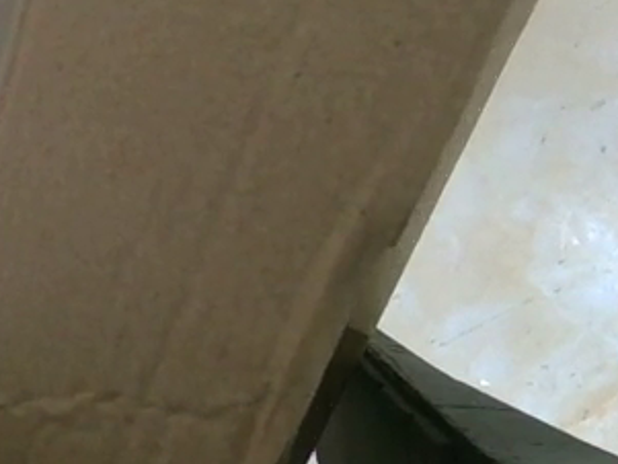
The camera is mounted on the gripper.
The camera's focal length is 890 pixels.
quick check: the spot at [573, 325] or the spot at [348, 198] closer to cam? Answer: spot at [348, 198]
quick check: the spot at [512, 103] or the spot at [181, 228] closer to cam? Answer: spot at [181, 228]
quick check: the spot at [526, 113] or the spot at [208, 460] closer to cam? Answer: spot at [208, 460]
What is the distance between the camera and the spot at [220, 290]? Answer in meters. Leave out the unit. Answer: 0.094
